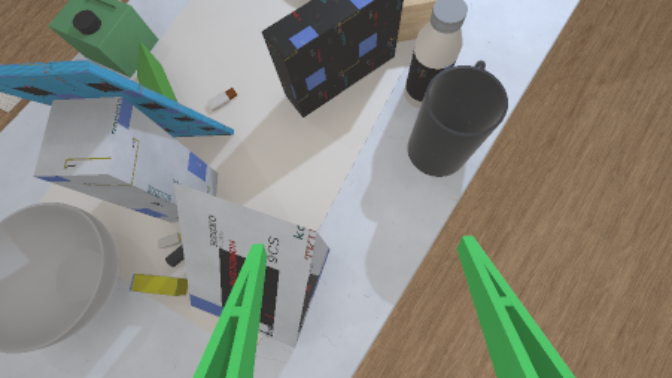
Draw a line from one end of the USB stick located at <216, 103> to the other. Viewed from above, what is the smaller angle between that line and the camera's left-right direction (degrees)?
35
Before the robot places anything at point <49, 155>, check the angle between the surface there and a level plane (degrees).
0
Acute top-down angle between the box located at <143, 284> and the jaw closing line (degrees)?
8
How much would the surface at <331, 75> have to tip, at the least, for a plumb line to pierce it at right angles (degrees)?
90
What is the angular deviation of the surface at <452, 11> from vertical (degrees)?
90
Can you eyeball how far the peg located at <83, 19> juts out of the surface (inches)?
0.4
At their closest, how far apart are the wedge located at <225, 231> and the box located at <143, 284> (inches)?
0.4
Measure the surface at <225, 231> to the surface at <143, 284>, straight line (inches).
5.7
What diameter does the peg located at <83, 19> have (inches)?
1.1
